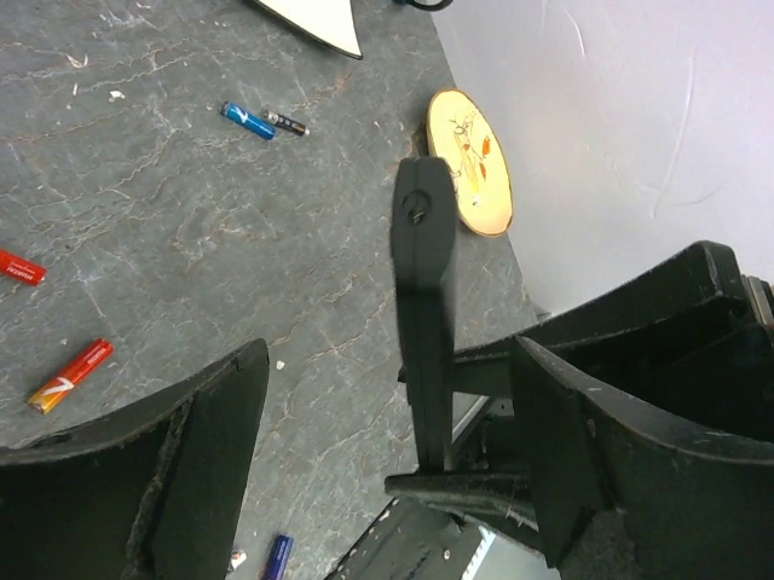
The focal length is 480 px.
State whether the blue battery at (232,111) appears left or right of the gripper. left
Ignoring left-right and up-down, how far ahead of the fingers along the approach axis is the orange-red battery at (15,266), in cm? 7.4
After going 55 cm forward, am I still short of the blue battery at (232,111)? no
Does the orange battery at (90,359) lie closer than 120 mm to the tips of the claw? no
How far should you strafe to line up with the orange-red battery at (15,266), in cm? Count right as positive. -17.9
